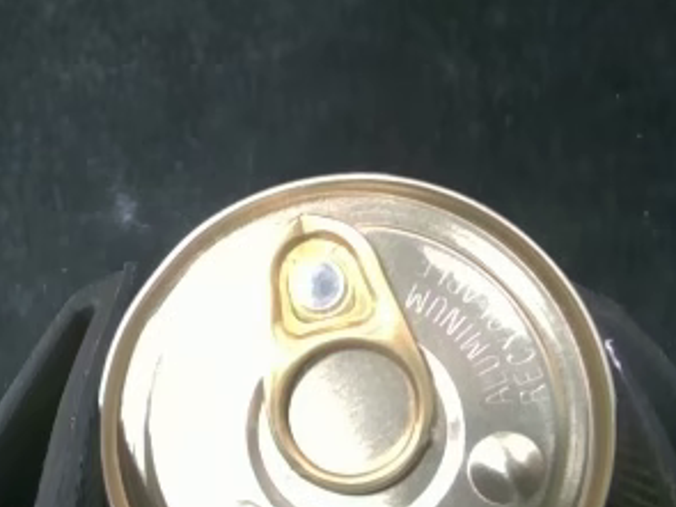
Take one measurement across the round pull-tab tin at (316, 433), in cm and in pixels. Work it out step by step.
Physical size ≈ 6.5 cm
Edge pixels: (101, 433), (612, 433)
Size in pixels = 612 − 101 = 511 px
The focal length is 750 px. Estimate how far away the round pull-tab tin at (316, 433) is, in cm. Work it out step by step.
Depth = focal length × physical size ÷ size in pixels = 750 × 6.5 ÷ 511 = 9.5 cm
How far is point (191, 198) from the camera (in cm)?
12.9
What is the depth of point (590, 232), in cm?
12.8
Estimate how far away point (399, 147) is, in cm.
12.7
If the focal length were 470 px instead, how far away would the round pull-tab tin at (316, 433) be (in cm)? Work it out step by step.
Depth = focal length × physical size ÷ size in pixels = 470 × 6.5 ÷ 511 = 6.0 cm
